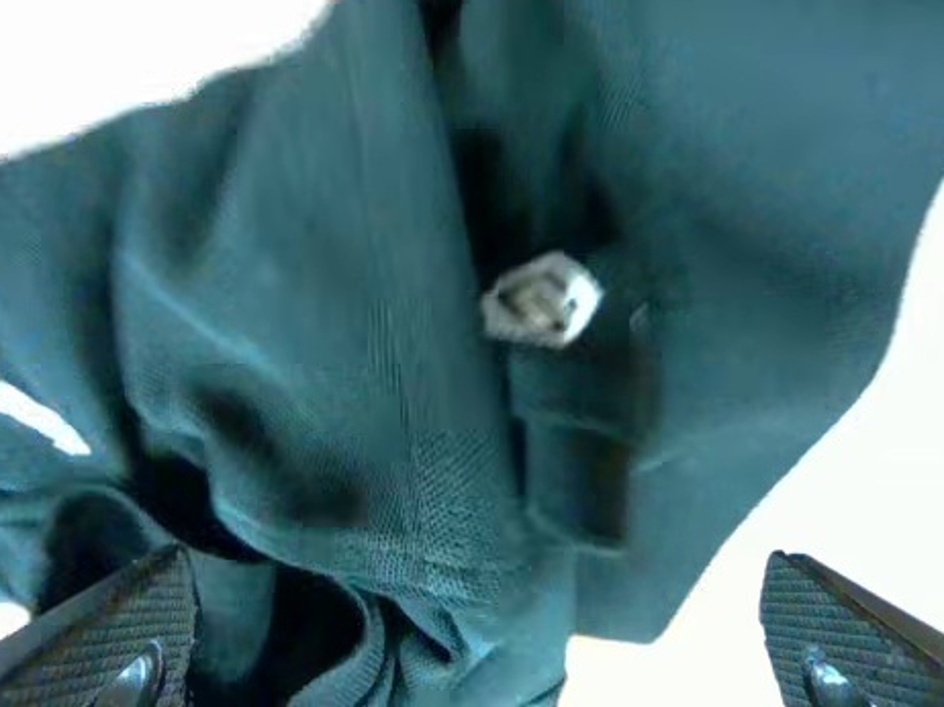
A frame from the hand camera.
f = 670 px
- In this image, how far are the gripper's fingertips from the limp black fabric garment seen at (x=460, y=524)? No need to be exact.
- Roughly 2 centimetres.
